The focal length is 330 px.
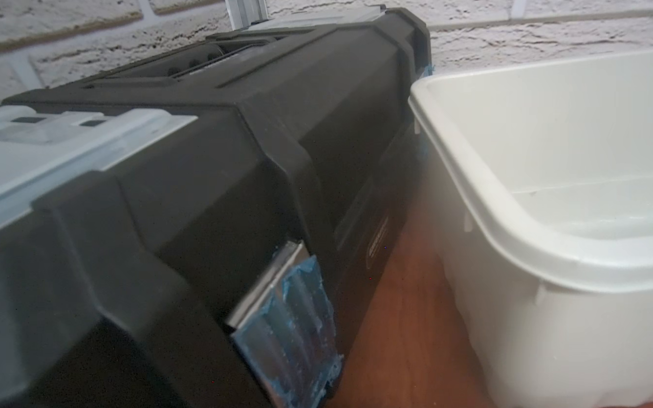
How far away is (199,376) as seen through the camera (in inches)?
3.55

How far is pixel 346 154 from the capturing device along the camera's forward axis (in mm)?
186

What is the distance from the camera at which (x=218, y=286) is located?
0.11 m

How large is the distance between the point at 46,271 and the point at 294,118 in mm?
100

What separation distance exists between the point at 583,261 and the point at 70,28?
32.6 cm

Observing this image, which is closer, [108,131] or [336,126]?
[108,131]

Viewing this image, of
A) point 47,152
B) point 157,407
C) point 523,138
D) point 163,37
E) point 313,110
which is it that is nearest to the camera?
point 157,407

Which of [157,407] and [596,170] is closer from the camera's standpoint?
[157,407]

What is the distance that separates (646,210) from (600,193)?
0.184ft

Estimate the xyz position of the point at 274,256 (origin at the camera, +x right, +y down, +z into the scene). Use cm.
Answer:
(-2.0, 2.0, 12.9)

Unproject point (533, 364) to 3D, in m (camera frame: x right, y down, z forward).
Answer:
(0.102, 0.074, 0.145)

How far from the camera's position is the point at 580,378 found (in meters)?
0.15

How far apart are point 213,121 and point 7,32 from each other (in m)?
0.19

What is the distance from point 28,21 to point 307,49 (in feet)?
0.56

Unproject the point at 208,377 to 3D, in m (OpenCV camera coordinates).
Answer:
(-0.033, 0.046, 0.092)

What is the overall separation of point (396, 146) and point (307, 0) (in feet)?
0.93

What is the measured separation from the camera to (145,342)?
78mm

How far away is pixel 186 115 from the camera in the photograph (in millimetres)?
137

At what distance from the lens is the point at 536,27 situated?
355 mm

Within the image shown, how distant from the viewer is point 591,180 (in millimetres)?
299

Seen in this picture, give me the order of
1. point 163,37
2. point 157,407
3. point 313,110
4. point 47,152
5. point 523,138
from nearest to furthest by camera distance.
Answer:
point 157,407
point 47,152
point 313,110
point 523,138
point 163,37

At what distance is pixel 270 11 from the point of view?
464 millimetres

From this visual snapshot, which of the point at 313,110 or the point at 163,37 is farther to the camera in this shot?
the point at 163,37
